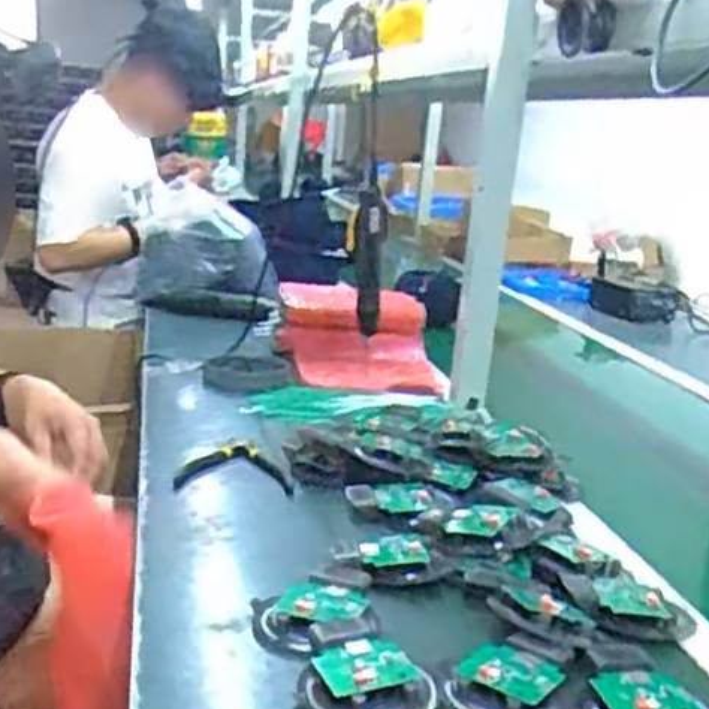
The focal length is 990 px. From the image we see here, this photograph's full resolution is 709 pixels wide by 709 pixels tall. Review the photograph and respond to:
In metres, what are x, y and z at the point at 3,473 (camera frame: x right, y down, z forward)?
(-0.294, 0.100, 0.832)

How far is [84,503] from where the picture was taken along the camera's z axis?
0.756m

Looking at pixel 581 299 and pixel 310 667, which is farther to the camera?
pixel 581 299

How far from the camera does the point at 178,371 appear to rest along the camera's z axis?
1397 millimetres

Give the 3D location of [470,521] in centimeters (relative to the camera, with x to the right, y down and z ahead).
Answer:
(9.9, 14.3, 84.0)

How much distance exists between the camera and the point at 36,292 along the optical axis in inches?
82.34

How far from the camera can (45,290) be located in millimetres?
2088

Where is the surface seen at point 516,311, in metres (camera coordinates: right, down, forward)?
(0.367, -0.096, 2.242)

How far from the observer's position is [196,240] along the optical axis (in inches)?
70.06

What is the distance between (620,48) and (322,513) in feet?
1.712

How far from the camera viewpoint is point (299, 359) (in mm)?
1522

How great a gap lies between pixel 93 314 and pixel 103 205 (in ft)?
0.734

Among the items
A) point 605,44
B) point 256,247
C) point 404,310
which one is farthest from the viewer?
point 256,247

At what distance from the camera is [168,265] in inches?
71.87

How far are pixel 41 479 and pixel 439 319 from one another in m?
1.095

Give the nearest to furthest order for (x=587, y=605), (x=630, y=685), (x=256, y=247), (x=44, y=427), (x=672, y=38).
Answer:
(x=630, y=685) → (x=587, y=605) → (x=672, y=38) → (x=44, y=427) → (x=256, y=247)

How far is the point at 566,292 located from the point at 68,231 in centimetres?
106.4

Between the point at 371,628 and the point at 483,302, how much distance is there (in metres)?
0.658

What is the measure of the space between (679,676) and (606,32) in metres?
0.597

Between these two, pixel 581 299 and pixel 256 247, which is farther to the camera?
pixel 581 299

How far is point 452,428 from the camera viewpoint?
41.77 inches

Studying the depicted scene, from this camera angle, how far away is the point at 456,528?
0.836 meters

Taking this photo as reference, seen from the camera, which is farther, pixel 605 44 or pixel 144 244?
pixel 144 244
